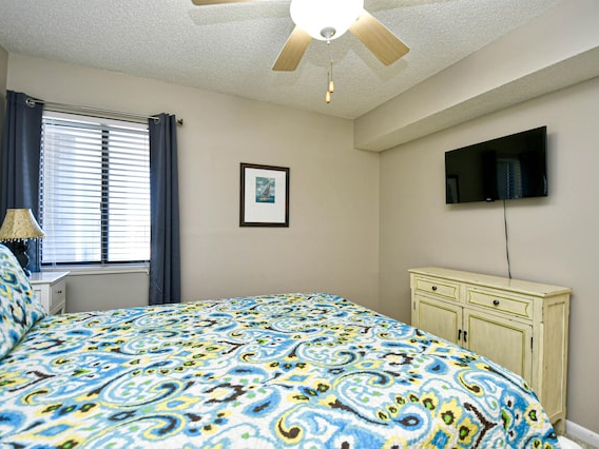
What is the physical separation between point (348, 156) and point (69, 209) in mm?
2818

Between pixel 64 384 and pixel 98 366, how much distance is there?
0.14m

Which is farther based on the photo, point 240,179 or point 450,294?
point 240,179

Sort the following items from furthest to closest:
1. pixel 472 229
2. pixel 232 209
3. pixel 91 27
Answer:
pixel 232 209, pixel 472 229, pixel 91 27

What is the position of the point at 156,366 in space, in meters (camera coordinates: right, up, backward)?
(-0.51, -0.51, -1.13)

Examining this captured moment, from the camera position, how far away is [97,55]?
97.3 inches

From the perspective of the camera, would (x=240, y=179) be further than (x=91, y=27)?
Yes

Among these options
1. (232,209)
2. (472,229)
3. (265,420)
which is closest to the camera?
(265,420)

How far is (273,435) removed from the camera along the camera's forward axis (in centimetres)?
76

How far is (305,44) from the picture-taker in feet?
5.62

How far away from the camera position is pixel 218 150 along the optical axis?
3.13 metres

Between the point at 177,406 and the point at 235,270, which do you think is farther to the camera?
the point at 235,270

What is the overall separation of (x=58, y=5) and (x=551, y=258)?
11.7 feet

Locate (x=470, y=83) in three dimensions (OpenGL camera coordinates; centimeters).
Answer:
(128, 105, -228)

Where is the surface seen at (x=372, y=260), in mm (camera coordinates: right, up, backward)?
(914, -452, -3848)

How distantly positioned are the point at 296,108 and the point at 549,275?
2.76 metres

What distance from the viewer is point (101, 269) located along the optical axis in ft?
8.95

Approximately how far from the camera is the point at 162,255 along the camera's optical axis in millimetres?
2787

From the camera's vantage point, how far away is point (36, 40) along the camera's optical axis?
2.29 metres

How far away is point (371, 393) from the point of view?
0.93 metres

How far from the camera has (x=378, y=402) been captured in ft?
2.91

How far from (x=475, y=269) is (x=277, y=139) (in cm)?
230

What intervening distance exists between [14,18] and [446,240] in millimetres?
3664
